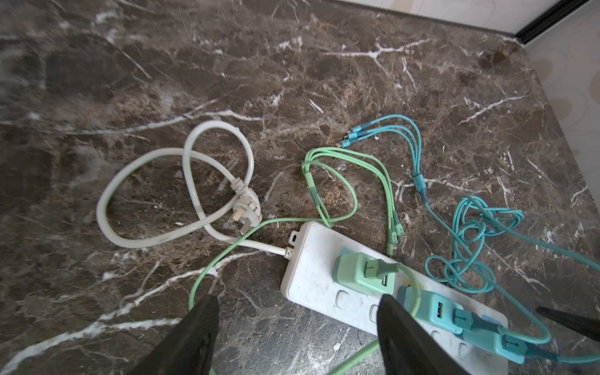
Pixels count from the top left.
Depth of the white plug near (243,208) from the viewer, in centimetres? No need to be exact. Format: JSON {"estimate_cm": 22}
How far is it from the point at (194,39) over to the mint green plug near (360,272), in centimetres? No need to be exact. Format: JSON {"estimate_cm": 32}
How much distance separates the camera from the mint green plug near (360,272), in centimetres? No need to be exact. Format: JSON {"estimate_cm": 19}
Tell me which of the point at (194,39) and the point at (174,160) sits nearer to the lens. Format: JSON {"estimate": "point at (174,160)"}
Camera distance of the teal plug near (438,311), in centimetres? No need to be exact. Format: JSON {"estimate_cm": 20}
